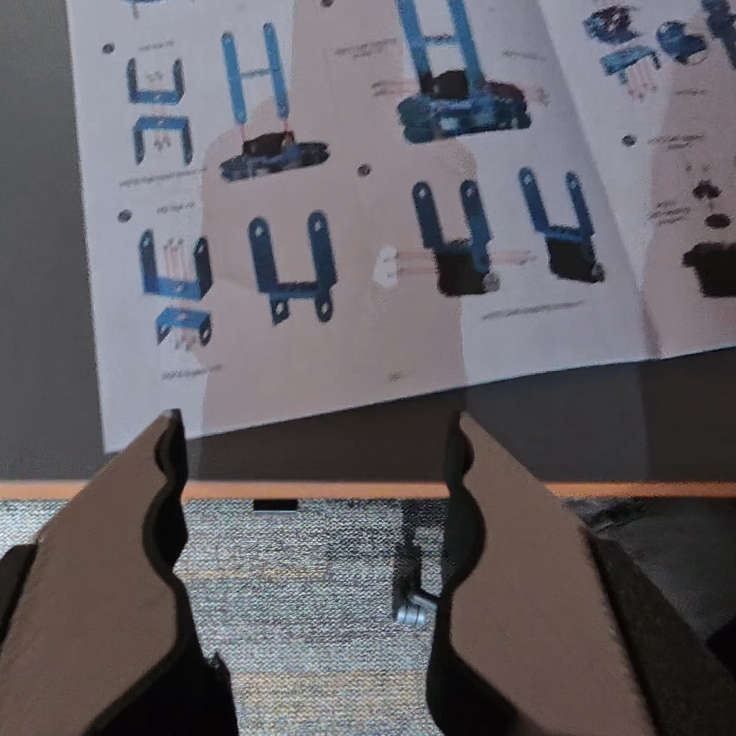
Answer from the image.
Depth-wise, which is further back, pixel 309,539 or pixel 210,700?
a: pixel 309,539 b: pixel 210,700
a
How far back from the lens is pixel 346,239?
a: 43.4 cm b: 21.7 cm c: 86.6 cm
b
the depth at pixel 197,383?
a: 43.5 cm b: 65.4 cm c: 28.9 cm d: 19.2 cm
d
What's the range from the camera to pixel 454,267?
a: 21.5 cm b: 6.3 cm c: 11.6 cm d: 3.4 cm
a
